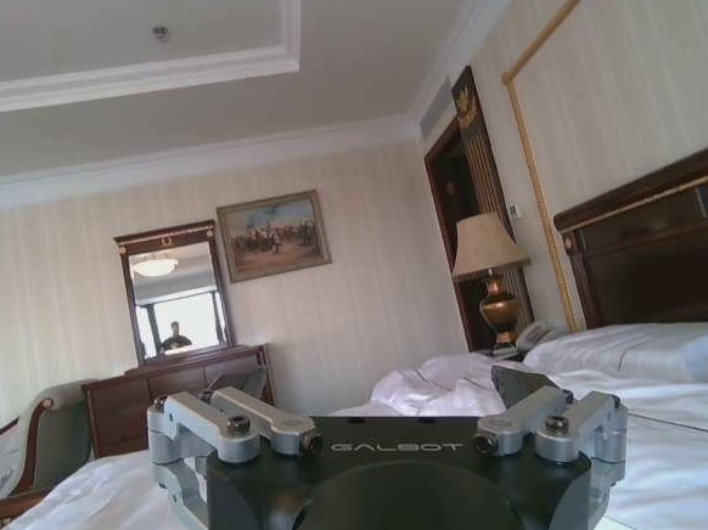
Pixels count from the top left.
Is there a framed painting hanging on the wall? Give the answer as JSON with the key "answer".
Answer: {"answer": "yes"}
What's the depth to the surface at (663,275)? Report lengths in cm. Format: JSON
Answer: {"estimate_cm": 164}
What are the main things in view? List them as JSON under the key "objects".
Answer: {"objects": ["robot gripper", "bed with white bedding", "headboard", "table lamp", "telephone", "mirror", "framed painting", "wooden cabinet", "green chair", "doorway"]}
How far off is the surface at (28,137) from the surface at (167,172)? Report lengths in cm. Format: JSON
Answer: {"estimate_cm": 93}
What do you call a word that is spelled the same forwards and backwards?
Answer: It is called a palindrome.
Distance between the surface at (213,146) and the point @ (655,349) please
Report lengths in cm. Format: JSON
Answer: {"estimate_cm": 331}
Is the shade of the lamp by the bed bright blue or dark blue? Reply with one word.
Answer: Beige
Straight-line distance, the surface at (26,75) to the surface at (663,275)? Report lengths in cm. Format: JSON
Answer: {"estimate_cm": 320}
